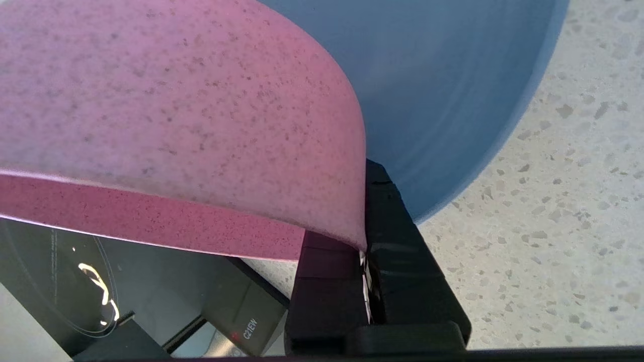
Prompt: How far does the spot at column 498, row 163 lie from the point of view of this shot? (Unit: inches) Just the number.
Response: 5.3

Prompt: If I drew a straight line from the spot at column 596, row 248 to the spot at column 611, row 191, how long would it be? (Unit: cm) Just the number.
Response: 2.5

